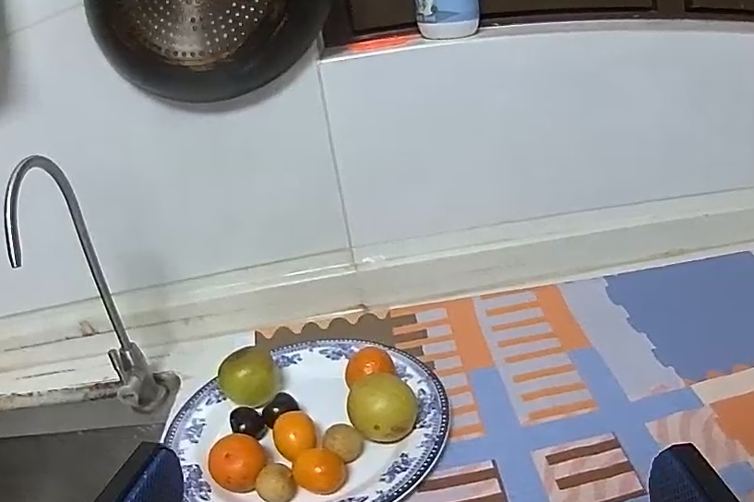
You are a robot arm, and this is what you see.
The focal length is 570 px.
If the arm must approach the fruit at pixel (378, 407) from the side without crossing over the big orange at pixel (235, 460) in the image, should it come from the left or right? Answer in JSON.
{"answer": "right"}
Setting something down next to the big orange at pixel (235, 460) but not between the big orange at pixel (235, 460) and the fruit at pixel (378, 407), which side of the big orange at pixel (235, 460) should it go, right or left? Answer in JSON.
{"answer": "left"}
